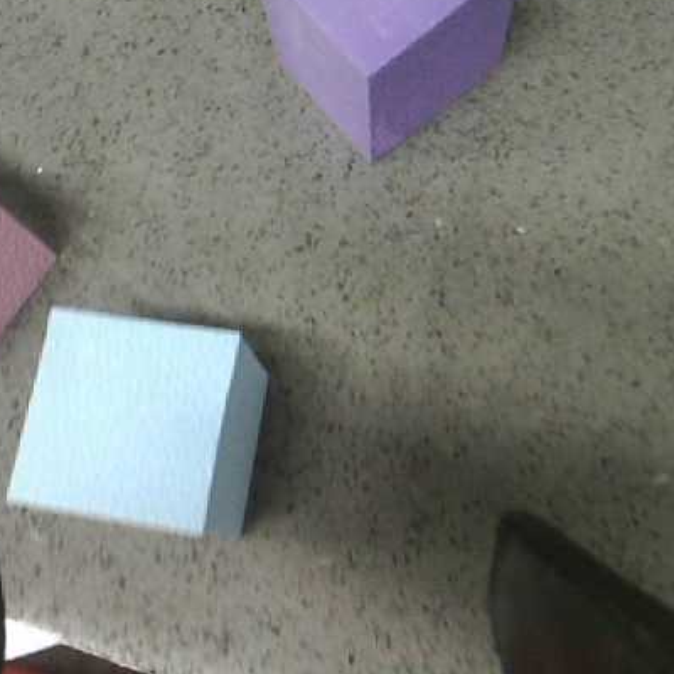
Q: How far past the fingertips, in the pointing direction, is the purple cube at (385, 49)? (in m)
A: 0.173
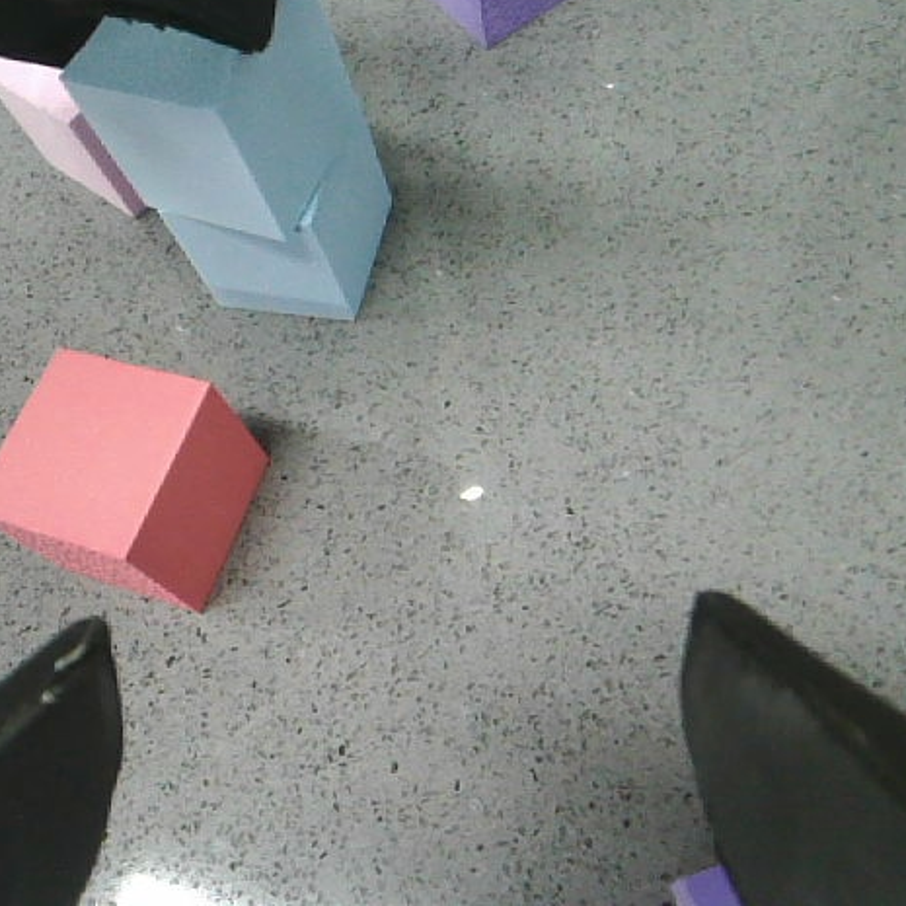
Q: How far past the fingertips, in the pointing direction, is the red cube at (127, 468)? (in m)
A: 0.174
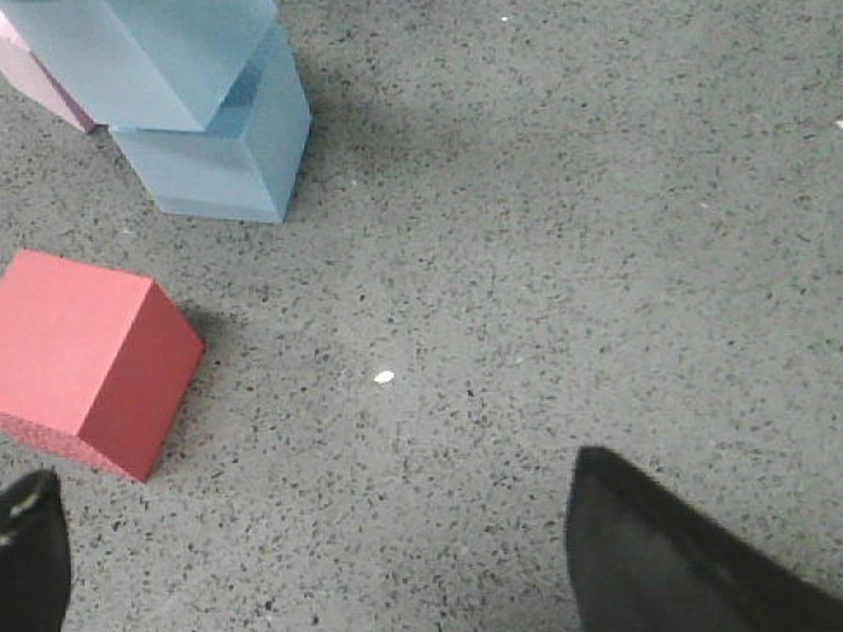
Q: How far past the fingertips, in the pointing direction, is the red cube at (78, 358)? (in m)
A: 0.172
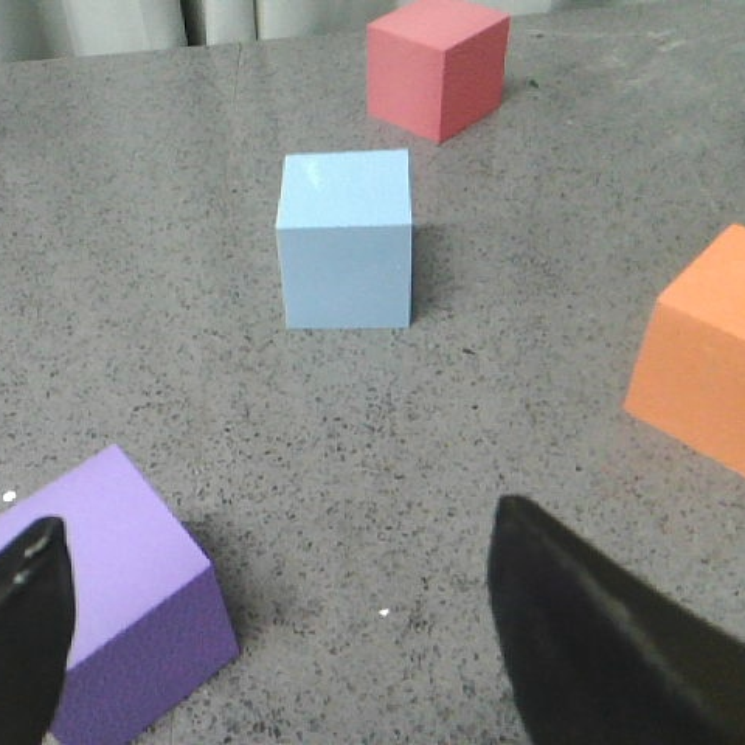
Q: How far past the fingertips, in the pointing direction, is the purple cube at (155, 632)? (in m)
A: 0.083
